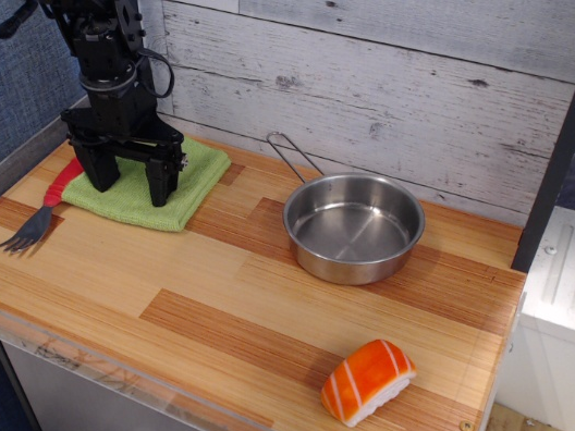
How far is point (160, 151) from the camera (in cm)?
48.7
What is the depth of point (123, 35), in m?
0.425
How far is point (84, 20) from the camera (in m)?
0.439
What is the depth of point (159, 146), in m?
0.490
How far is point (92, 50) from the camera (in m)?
0.432
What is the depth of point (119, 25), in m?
0.433
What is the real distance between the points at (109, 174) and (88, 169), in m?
0.027
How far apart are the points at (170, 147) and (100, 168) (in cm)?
7.3
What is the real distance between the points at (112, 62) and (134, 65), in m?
0.027
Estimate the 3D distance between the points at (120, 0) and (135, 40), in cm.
4.0
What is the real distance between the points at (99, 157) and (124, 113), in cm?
7.4
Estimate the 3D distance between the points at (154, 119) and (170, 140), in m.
0.030
